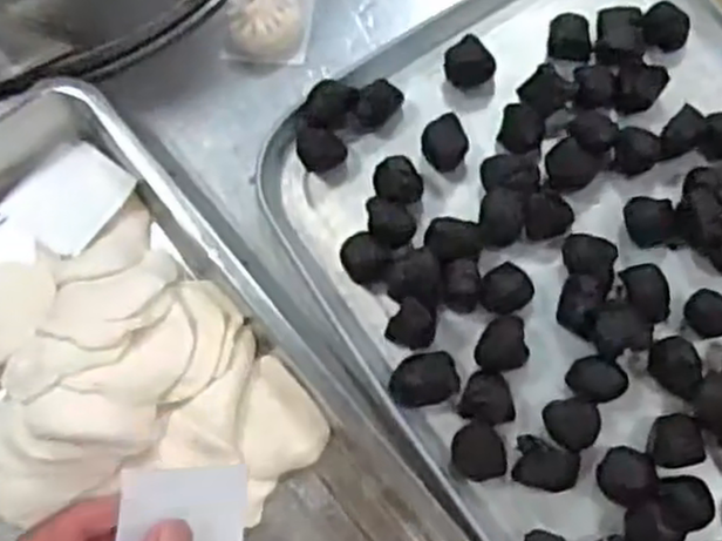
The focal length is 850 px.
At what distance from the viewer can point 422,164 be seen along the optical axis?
1.951ft

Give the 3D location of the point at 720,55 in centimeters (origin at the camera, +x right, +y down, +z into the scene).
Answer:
(26.3, -15.7, 59.4)

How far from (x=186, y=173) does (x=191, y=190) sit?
1.4cm

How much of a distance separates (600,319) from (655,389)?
0.06 m

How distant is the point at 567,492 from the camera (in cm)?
51.7

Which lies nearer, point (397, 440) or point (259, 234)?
point (397, 440)

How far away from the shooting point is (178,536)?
1.354 feet

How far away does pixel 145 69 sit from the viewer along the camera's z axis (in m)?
0.63

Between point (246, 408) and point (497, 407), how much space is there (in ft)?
0.52

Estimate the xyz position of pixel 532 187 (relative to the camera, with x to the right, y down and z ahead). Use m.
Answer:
(0.115, -0.056, 0.559)

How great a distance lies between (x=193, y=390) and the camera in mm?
559

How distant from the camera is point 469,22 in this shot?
0.63 meters

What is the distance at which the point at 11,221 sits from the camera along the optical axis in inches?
24.01

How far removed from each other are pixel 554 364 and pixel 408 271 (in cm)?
11.2

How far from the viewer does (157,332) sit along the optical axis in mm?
558

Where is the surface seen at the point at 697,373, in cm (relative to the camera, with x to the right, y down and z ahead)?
(20.8, 6.4, 51.0)

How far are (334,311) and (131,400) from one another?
0.14 m

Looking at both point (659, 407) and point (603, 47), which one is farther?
point (603, 47)

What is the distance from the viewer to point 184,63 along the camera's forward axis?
25.06 inches

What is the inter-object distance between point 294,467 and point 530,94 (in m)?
0.30
